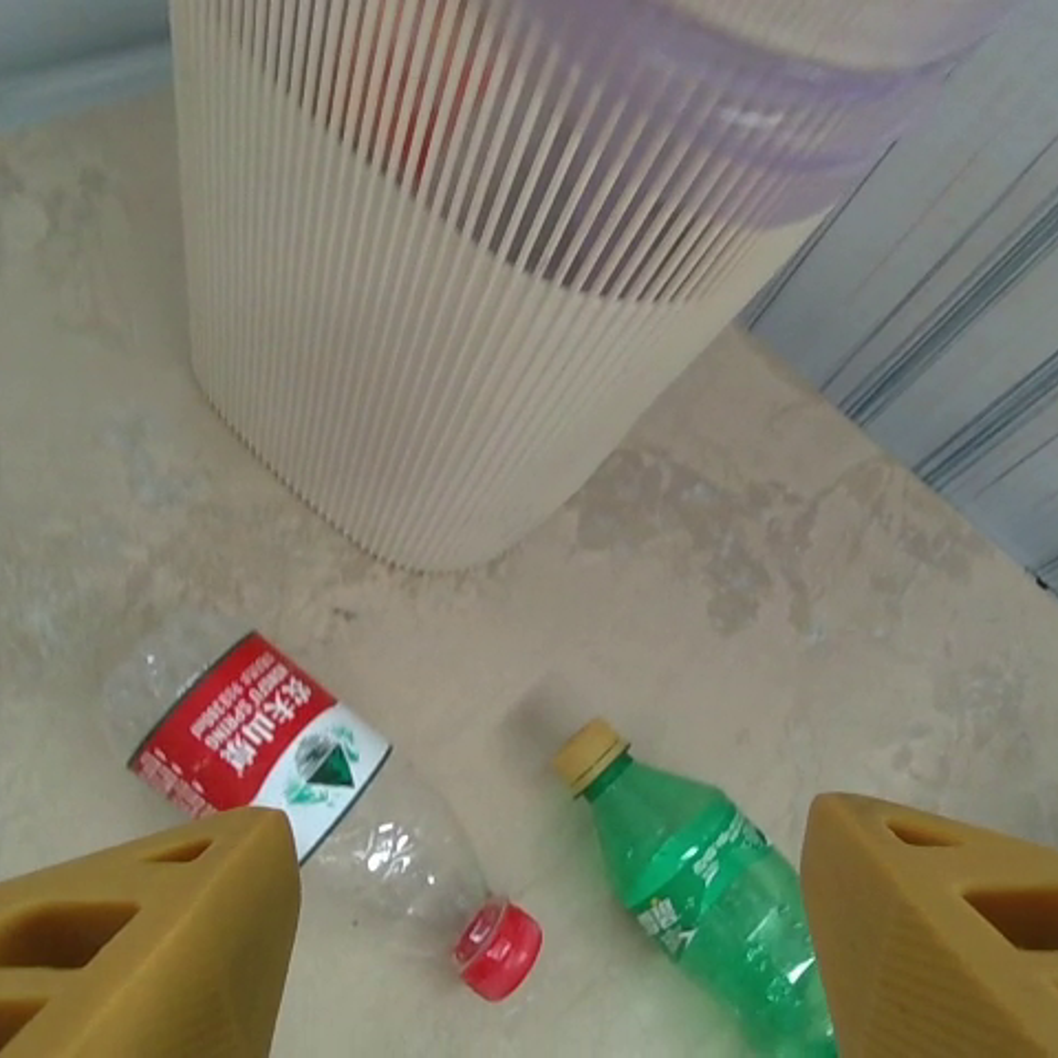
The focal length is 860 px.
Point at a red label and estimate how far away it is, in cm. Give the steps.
Position in the image: (243, 715)
Edges: (172, 801), (290, 661)
Size in pixels = √((290 − 172)² + (801 − 661)²) = 183 px
Physical size ≈ 5.8 cm
Distance = focal length × physical size / size in pixels = 860 × 5.8 / 183 = 27.3 cm
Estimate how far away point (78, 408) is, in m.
0.392
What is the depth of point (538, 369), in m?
0.272
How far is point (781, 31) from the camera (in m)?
0.174
